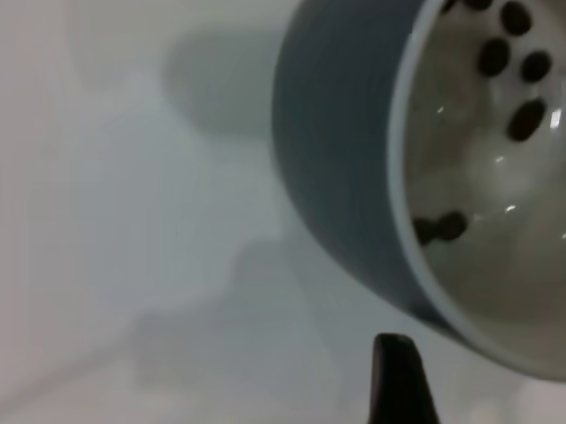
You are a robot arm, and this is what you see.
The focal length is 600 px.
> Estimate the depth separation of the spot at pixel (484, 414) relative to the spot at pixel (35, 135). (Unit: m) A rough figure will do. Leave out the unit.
0.04
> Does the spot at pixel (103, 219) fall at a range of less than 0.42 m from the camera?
Yep
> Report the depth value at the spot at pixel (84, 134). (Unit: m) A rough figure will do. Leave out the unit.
0.17
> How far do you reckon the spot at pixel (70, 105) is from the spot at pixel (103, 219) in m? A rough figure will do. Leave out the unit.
0.03
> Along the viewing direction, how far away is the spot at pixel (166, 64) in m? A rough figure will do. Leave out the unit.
0.16
